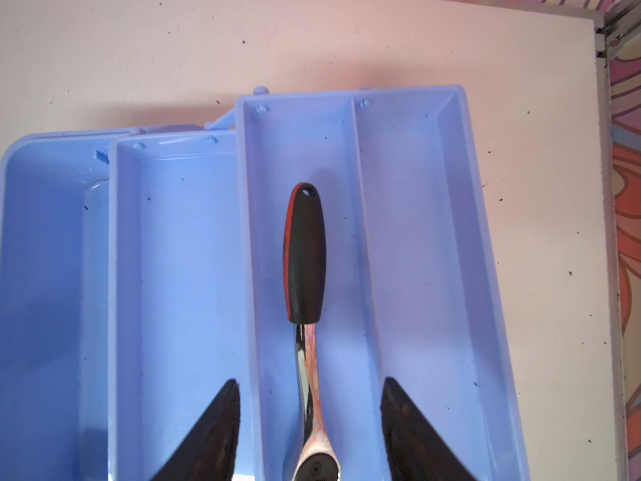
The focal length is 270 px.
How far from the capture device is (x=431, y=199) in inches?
6.40

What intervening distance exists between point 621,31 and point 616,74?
46 mm

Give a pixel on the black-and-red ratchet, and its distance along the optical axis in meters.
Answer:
[305, 254], 0.135 meters

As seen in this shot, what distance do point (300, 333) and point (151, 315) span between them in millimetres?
105

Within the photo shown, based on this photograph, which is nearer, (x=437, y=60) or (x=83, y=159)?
(x=83, y=159)

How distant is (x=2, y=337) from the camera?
0.165 m

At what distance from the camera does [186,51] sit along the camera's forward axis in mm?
277

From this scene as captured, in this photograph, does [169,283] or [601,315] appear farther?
[601,315]

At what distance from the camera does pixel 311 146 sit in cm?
15.9

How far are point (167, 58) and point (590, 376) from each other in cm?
51.4

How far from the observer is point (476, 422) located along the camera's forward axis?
0.149m

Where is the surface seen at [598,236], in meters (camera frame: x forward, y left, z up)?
(0.290, -0.282, 0.004)

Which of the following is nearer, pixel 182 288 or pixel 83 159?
pixel 182 288

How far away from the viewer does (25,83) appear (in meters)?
0.257

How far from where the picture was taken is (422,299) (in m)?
0.153

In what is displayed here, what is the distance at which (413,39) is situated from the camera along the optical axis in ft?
0.990

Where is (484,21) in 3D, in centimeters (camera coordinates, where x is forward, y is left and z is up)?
(31.3, -18.3, 23.0)

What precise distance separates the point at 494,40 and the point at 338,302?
34.3cm
